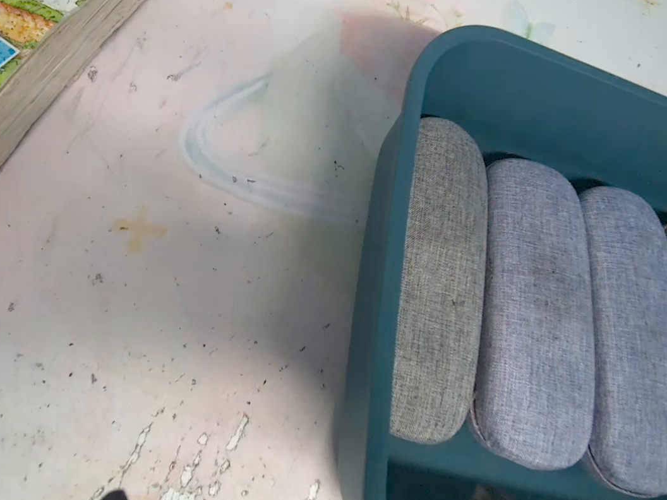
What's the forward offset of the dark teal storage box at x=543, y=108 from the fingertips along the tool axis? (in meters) roughly 0.183 m
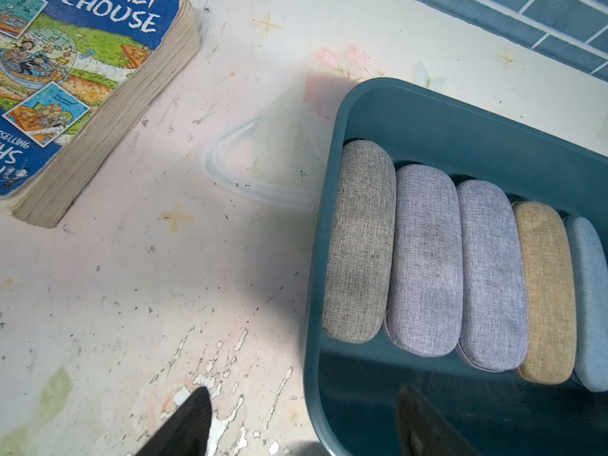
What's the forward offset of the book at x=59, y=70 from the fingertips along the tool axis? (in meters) roughly 0.152 m
